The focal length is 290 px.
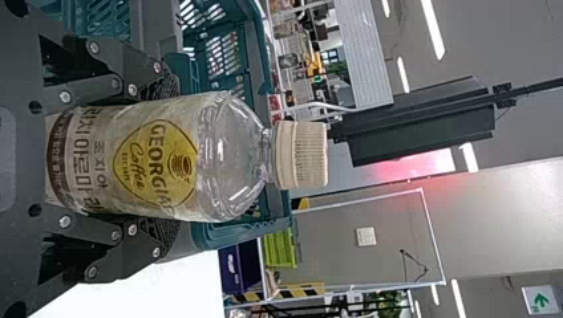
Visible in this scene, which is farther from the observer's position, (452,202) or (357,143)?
(452,202)

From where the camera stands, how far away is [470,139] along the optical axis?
57.39 inches

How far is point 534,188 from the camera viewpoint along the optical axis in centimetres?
187.2

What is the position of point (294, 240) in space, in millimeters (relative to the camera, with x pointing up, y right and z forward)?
(-581, 58, 2018)

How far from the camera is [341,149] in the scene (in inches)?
89.64

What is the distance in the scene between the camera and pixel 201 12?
1.821 ft

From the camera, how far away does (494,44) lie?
2859mm

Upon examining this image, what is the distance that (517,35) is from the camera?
100.28 inches

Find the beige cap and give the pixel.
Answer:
(303, 154)

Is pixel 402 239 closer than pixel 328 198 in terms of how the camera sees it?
Yes

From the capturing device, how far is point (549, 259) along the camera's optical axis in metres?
1.789

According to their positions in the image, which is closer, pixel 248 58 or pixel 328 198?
pixel 248 58

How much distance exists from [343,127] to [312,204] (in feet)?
3.056

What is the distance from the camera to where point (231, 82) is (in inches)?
22.95

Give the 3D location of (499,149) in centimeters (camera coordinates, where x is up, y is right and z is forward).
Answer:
(8.7, 213.9, 285.5)

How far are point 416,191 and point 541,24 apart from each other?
1.721 meters

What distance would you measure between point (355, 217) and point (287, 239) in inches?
22.20

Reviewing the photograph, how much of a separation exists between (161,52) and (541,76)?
3.019 m

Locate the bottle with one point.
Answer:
(158, 155)
